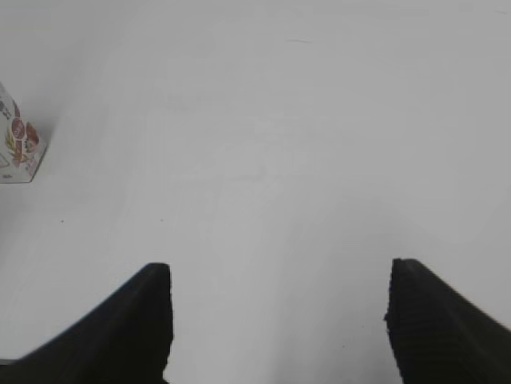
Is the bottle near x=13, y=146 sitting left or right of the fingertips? left
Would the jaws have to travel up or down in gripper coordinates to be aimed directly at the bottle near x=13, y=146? down
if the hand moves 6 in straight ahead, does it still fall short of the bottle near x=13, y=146 yes
